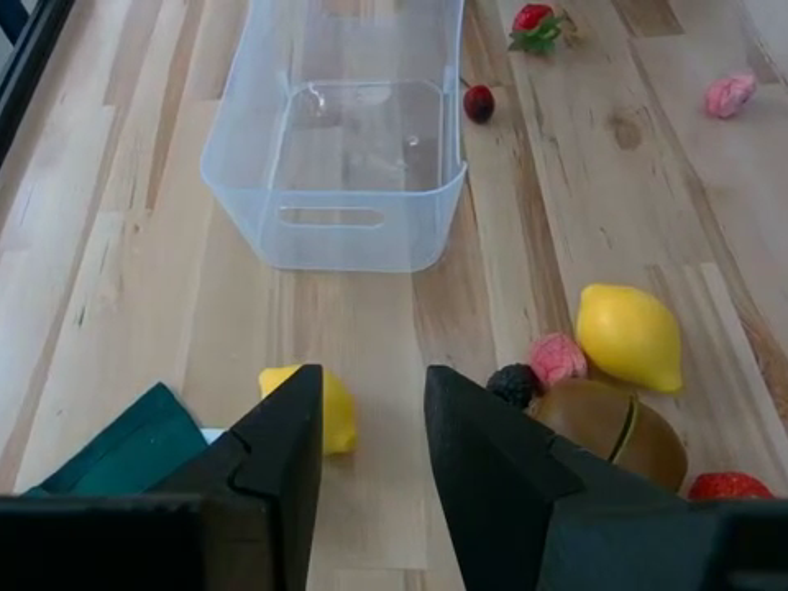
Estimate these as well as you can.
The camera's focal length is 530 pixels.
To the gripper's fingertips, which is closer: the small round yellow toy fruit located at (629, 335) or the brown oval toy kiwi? brown oval toy kiwi
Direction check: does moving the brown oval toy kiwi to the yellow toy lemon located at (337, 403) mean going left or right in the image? left
